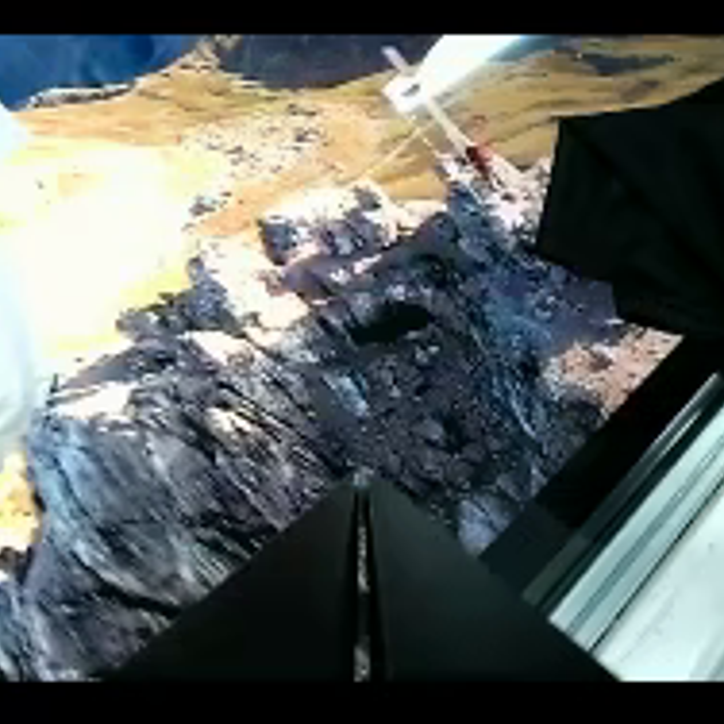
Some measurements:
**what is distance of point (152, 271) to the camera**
62.2 centimetres

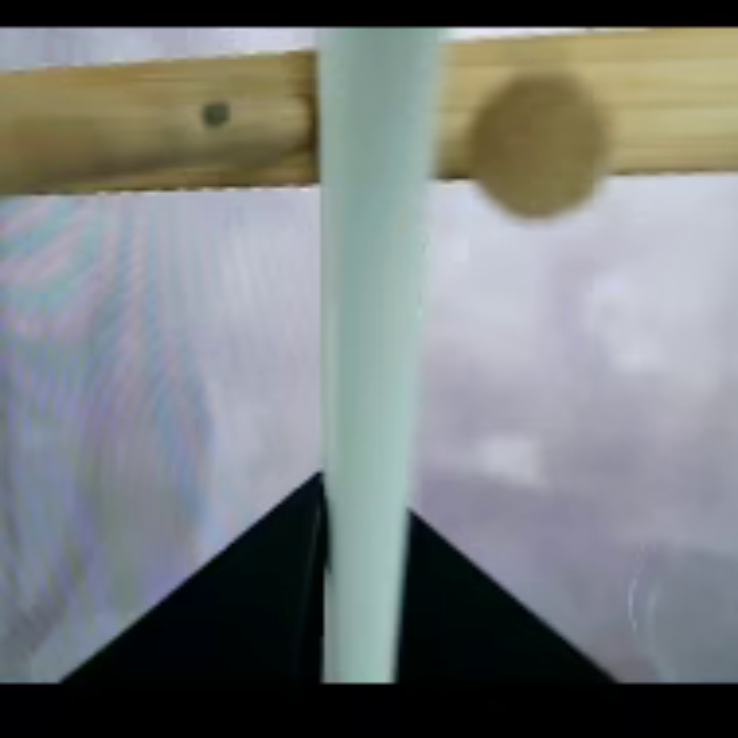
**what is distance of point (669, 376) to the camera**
16.8 centimetres

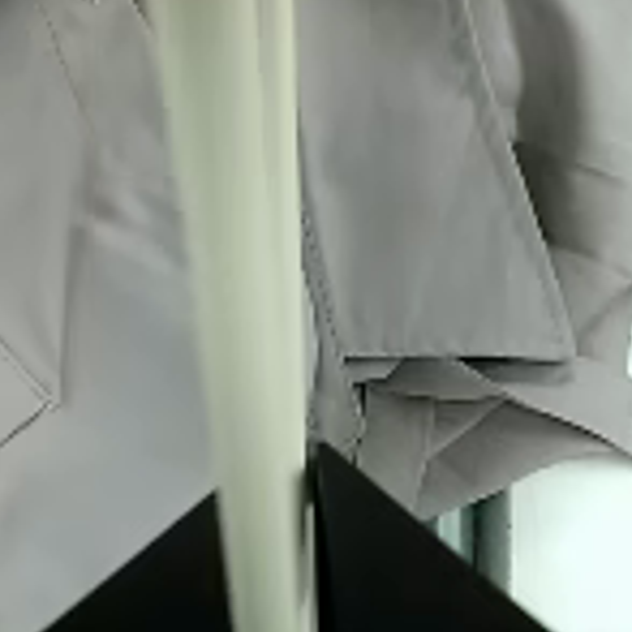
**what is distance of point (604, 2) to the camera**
31.3 centimetres

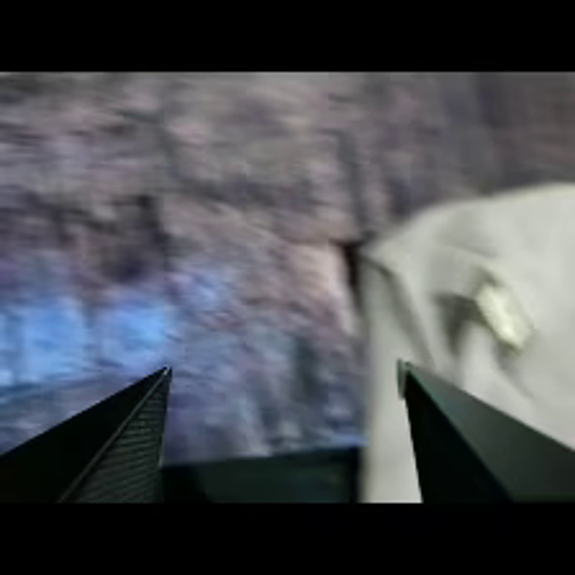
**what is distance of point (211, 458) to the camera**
37.7 centimetres

